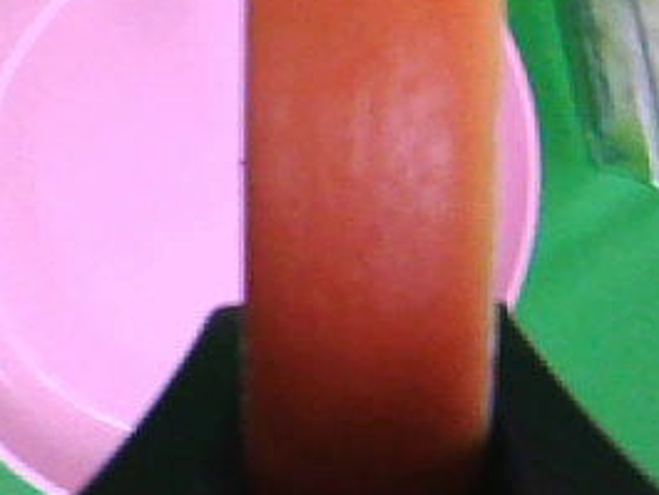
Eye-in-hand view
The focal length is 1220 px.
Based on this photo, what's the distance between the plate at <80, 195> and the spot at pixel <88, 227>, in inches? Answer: 0.4 inches.
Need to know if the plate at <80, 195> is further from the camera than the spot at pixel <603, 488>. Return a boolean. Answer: True
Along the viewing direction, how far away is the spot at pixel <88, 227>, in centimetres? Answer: 38.3 centimetres.
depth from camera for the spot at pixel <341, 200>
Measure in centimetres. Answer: 8.3 centimetres.
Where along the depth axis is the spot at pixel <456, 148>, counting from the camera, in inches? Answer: 3.3 inches.
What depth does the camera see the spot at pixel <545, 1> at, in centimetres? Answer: 45.7 centimetres.
